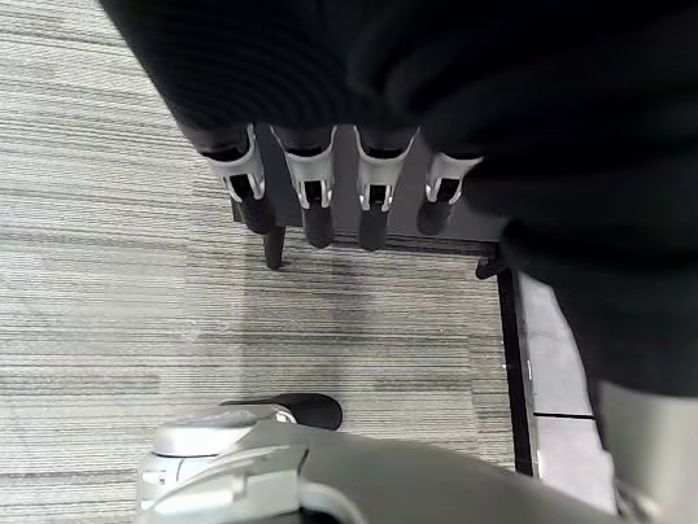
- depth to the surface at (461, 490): 10 centimetres.
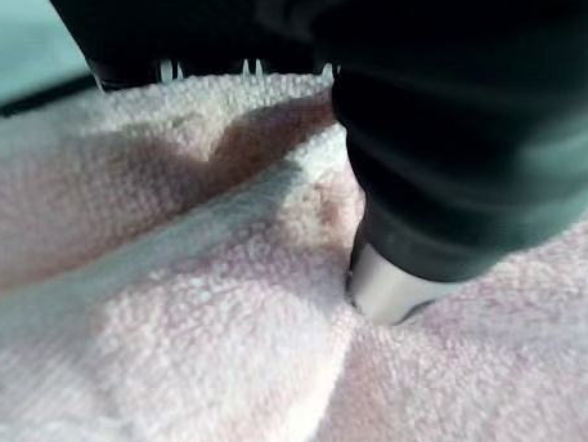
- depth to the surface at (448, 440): 10 centimetres.
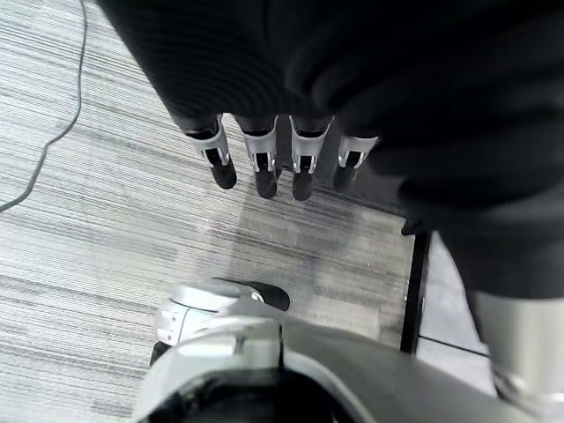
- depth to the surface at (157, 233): 59 centimetres.
